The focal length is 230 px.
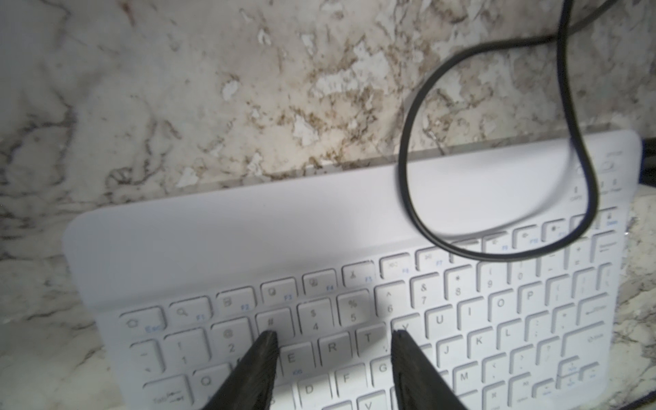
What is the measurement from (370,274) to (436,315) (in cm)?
3.7

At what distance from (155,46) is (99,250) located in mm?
62

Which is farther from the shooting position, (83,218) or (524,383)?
(524,383)

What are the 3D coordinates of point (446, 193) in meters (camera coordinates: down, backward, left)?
(-0.006, -0.092, -0.046)

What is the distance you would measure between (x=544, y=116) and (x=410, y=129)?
0.209ft

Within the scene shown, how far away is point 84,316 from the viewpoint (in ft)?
0.249

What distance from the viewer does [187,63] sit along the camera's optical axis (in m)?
0.072

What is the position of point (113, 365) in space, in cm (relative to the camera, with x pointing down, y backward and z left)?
(5.1, -8.0, 7.6)

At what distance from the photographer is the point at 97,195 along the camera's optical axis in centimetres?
7.3

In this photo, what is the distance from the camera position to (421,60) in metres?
0.085

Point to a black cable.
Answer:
(408, 178)

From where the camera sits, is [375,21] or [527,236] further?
[527,236]

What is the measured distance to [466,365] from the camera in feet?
0.358

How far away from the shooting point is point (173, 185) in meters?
0.078

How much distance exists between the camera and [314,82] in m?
0.080

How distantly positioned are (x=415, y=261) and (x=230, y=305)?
0.238 ft

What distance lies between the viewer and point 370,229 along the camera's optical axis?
0.289ft

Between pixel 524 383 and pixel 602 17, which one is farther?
pixel 524 383
